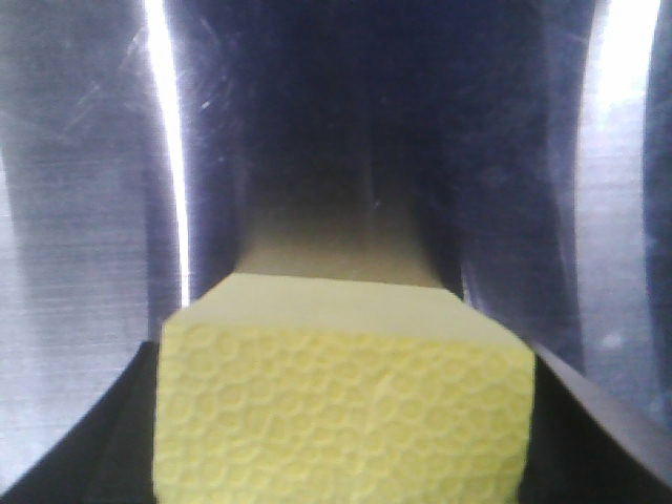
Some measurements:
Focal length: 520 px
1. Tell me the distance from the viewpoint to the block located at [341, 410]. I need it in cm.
7.8
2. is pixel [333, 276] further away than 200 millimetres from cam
No
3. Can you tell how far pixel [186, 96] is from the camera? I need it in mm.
134
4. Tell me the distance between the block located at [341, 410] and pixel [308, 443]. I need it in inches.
0.3
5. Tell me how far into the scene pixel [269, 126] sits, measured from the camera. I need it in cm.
13.6
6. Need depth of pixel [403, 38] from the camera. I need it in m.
0.133
